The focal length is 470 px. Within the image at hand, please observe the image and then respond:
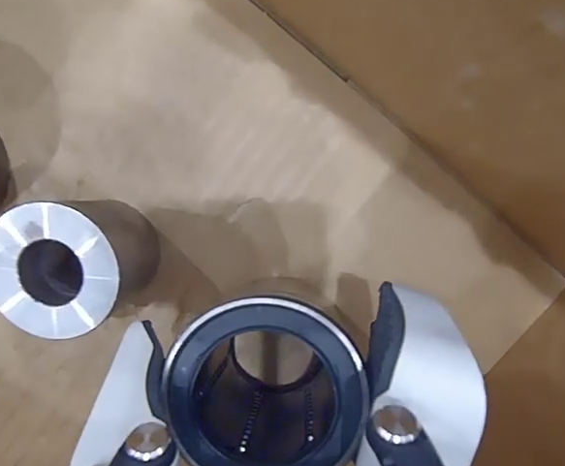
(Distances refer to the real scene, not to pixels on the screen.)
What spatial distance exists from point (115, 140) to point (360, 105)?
0.086m

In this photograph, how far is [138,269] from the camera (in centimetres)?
14.5

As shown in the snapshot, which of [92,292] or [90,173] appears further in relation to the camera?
[90,173]

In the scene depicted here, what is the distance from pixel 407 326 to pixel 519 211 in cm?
8.4

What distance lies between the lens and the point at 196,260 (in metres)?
0.173

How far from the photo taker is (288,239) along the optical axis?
0.567 feet

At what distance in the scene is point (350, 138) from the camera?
0.170 meters

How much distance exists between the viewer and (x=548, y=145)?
110 millimetres

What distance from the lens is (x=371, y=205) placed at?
0.565ft

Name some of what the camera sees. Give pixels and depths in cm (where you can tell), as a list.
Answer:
- small silver bushing (49,284): 13.2 cm
- upright metal bearing sleeve (265,401)

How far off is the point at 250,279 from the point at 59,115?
87 mm

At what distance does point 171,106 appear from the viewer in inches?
6.65

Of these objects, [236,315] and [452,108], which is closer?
[236,315]

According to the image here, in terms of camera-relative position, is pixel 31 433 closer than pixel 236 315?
No

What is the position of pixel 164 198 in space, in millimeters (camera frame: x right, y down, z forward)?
(-44, -12, 171)

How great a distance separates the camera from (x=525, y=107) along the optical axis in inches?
4.10

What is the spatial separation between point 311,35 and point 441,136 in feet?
0.172

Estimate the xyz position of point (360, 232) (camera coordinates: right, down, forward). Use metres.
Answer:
(0.027, 0.000, 0.173)
